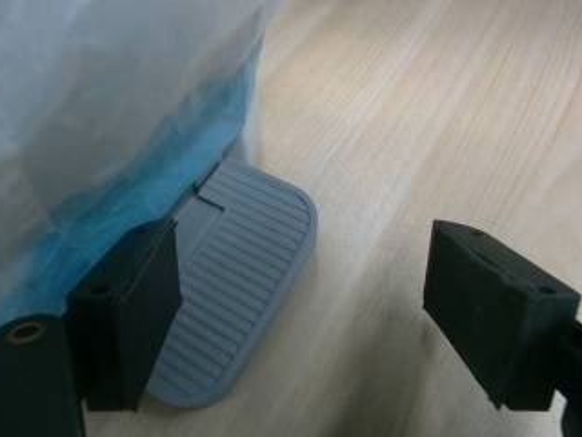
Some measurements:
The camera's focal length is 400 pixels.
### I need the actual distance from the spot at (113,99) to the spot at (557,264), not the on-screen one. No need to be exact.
13 cm.

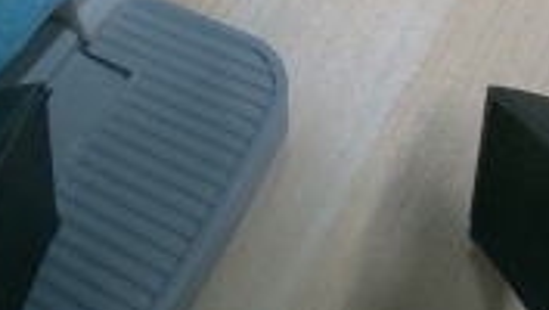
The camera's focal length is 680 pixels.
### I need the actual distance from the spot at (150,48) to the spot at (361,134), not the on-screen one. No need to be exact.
4 cm.

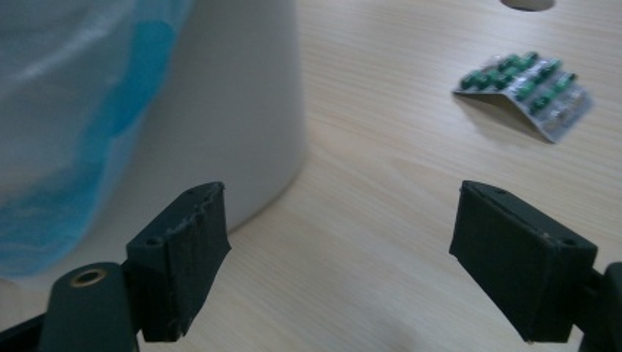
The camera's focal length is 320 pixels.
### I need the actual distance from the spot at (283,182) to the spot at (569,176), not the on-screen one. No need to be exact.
17 cm.

